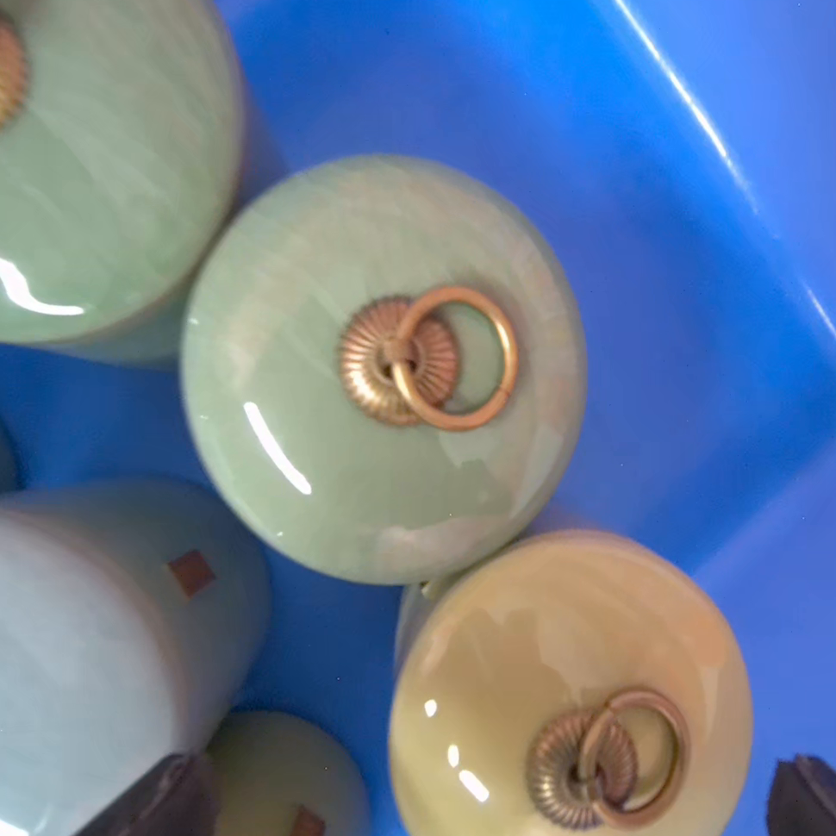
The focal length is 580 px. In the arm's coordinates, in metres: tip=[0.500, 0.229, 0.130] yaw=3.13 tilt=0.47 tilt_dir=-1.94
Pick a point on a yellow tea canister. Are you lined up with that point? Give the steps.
Yellow tea canister: pixel (538, 661)
Spot straight below the gripper: (491, 736)
Error right in the image ≈ 0.009 m
Error up in the image ≈ 0.013 m
Image right, in the arm's axes = (cos(yaw), sin(yaw)) = (cos(3.13), sin(3.13)) = (-1.000, 0.012)
Image up, in the arm's axes = (-sin(yaw), cos(yaw)) = (-0.012, -1.000)
Move = error right × image right + error up × image up = 0.009 × (-1.000, 0.012) + 0.013 × (-0.012, -1.000) = (-0.009, -0.013) m
Goal = tip + move = (0.500, 0.229) + (-0.009, -0.013) = (0.491, 0.216) m
Distance to move = √((-0.009)² + (-0.013)²) = 0.016 m
Lined up (within 0.02 m)? 0.016 < 0.02, so yes
